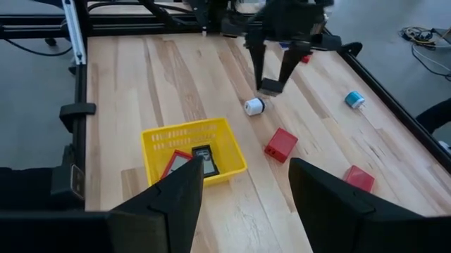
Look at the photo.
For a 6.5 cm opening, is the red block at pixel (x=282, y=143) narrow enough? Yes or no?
yes
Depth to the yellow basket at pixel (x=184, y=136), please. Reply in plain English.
Looking through the camera, the yellow basket at pixel (x=184, y=136) is about 42 cm away.
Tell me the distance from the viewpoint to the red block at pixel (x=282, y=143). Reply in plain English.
The red block at pixel (x=282, y=143) sits 45 cm from the camera.
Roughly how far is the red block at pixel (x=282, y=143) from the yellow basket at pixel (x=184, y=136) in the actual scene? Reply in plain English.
The distance of the red block at pixel (x=282, y=143) from the yellow basket at pixel (x=184, y=136) is about 19 cm.
